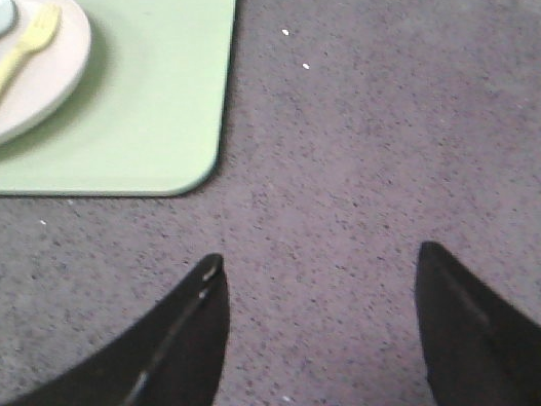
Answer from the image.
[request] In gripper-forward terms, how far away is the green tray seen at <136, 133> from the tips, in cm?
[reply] 27.4 cm
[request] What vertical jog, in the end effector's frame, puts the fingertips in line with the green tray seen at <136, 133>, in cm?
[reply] 5.7 cm down
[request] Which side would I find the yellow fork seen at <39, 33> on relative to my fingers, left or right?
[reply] left
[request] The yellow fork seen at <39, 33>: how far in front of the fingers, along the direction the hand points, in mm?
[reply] 362 mm
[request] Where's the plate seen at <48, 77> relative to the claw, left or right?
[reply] left
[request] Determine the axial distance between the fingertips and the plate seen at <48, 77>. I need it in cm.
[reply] 31.9 cm
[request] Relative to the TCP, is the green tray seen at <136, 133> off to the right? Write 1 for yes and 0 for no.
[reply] 0
